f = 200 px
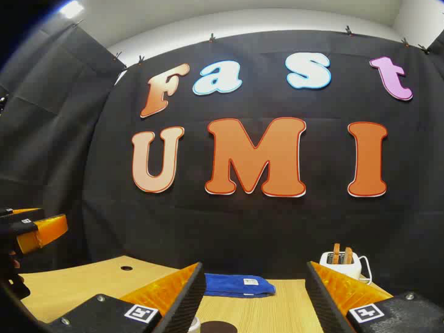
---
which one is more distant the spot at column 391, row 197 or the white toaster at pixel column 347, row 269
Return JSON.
{"value": "spot at column 391, row 197"}
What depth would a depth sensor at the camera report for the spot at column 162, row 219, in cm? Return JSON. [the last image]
{"value_cm": 72.6}
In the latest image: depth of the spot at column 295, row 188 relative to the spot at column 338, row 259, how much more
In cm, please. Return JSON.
{"value_cm": 17.3}
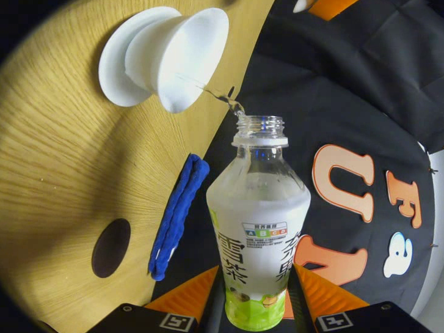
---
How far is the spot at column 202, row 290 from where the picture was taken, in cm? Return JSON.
{"value_cm": 9.9}
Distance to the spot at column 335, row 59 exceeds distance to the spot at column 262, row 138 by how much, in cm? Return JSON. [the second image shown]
{"value_cm": 49.2}
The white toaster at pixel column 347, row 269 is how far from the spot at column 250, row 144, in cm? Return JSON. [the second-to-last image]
{"value_cm": 52.9}
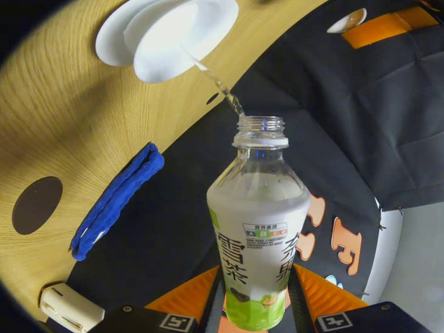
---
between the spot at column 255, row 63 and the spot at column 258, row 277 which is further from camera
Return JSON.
{"value": "spot at column 255, row 63"}
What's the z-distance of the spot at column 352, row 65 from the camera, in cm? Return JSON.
{"value_cm": 65.0}
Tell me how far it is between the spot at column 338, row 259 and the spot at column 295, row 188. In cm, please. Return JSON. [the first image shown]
{"value_cm": 27.8}
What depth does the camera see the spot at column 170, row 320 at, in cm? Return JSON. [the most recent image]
{"value_cm": 6.2}
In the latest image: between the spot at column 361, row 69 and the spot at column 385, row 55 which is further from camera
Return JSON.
{"value": "spot at column 361, row 69"}
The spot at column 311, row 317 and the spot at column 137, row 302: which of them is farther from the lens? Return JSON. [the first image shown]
{"value": "spot at column 311, row 317"}
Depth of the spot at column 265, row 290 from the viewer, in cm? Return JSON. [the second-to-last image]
{"value_cm": 9.9}
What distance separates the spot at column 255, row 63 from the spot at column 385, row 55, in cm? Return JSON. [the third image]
{"value_cm": 61.4}
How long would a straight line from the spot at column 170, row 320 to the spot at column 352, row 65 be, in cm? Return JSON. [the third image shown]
{"value_cm": 105.3}
